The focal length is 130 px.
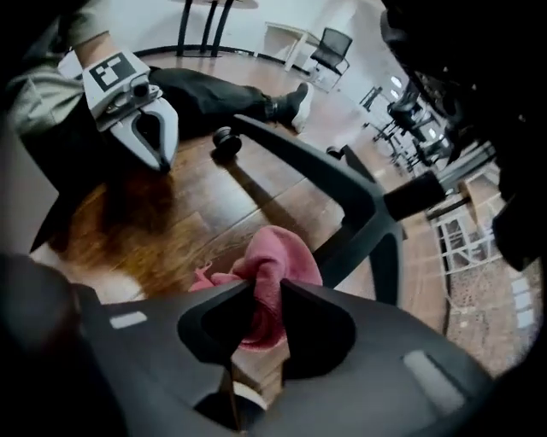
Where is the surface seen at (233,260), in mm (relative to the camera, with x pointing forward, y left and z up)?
(220, 67, -82)

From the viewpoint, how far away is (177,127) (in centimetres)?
13.8

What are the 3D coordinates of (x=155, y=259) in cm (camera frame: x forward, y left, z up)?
(17.2, 19.8, -7.5)

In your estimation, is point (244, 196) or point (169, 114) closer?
point (169, 114)

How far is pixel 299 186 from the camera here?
0.35 m

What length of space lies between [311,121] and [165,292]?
0.89m

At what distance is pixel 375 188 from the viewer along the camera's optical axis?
179mm

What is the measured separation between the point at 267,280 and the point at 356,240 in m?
0.11

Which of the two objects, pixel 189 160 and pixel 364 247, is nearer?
pixel 364 247

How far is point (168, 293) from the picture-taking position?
6.30 inches

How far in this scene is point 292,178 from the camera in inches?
13.83

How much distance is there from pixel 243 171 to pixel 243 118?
4.73 inches

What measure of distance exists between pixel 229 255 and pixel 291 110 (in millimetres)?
541

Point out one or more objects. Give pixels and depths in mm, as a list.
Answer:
- cloth (275,264): 106 mm
- leg (342,183): 185 mm

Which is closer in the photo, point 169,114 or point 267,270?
point 267,270

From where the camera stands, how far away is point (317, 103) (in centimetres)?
88.6

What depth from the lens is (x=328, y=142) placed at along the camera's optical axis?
55.6cm

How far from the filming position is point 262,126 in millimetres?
218
